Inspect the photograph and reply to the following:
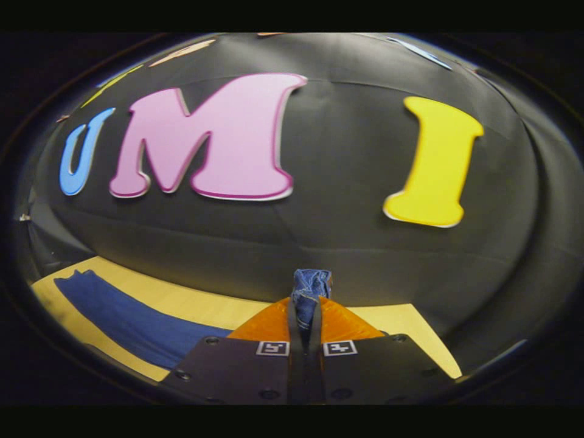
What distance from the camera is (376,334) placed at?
0.068 metres

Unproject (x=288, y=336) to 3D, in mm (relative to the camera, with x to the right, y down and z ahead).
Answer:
(-3, 67, 75)

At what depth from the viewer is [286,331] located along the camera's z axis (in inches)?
3.17

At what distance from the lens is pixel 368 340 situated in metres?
0.060

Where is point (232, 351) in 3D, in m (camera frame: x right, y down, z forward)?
(-0.027, 0.063, 0.055)

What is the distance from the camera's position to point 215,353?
5.0 cm

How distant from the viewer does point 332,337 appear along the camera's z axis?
0.072m

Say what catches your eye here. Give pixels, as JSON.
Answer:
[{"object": "jeans", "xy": [311, 282]}]

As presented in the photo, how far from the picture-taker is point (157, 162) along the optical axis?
22.8 cm

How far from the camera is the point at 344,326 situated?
8.3 cm

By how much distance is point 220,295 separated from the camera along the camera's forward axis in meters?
0.358
